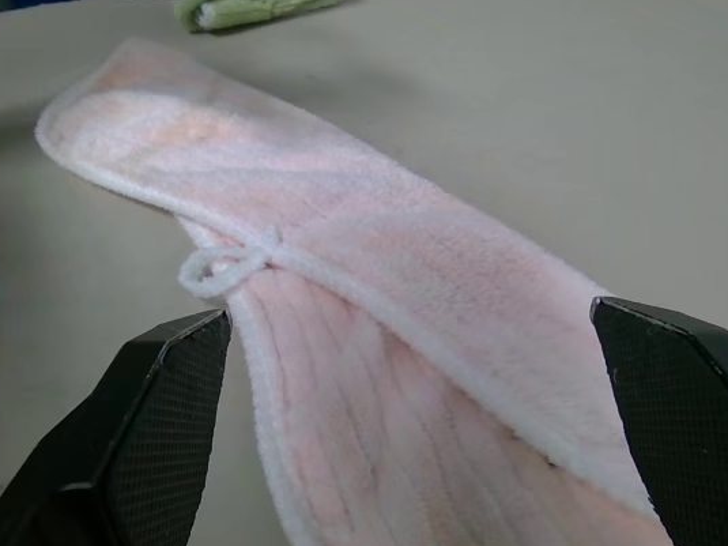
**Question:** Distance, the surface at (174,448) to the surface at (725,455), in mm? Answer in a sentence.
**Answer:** The actual distance between the surface at (174,448) and the surface at (725,455) is close to 71 mm.

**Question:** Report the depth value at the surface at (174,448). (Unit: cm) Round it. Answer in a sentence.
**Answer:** Looking through the camera, the surface at (174,448) is about 7 cm away.

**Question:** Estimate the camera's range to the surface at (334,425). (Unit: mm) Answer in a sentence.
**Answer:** The distance between the lens and the surface at (334,425) is 183 mm.

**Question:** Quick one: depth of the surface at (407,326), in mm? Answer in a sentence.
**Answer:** The distance from the camera to the surface at (407,326) is 212 mm.

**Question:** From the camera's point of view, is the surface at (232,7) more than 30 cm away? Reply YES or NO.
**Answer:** YES

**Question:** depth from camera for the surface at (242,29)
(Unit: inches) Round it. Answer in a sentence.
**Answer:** In this image, the depth of the surface at (242,29) is roughly 19 in.

